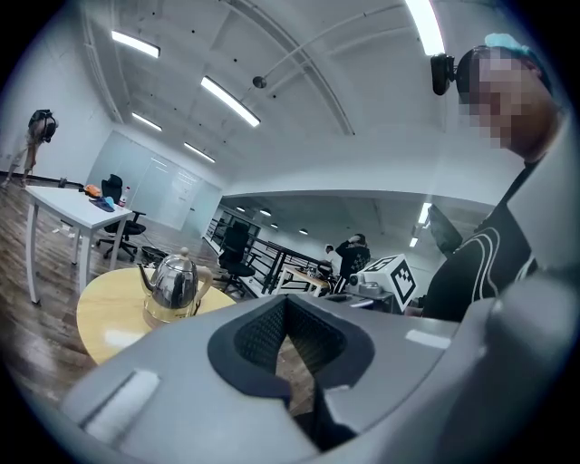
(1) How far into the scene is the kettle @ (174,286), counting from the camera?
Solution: Approx. 11.4 in
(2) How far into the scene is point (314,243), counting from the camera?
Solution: Approx. 273.3 in
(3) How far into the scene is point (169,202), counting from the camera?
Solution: Approx. 169.7 in
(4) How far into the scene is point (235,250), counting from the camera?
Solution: Approx. 77.3 in
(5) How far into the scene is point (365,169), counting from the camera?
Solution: Approx. 76.4 in
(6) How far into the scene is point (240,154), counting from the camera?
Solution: Approx. 187.4 in
